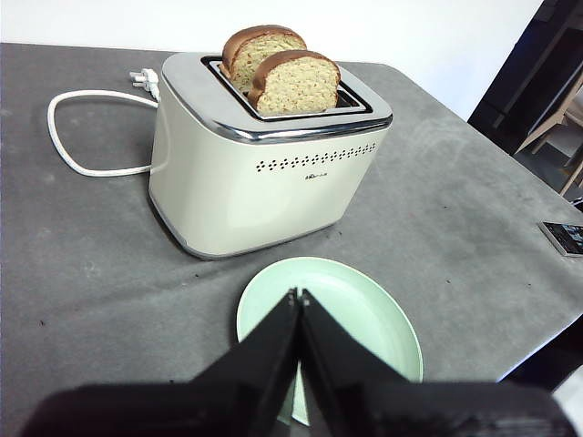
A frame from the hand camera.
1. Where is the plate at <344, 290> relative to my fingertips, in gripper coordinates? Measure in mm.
Right: 54 mm, down: 176 mm, forward: 307 mm.
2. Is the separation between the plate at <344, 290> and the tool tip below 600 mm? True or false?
True.
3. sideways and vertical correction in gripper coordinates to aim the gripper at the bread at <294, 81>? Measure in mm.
Left: 4 mm, up: 56 mm.
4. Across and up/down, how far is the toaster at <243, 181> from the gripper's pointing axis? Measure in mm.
Left: 51 mm, down: 30 mm.
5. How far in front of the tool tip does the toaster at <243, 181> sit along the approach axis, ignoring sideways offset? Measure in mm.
Approx. 258 mm.
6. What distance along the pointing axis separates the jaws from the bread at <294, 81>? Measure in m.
Approx. 0.308 m.
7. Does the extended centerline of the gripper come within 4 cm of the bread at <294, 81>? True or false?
False.
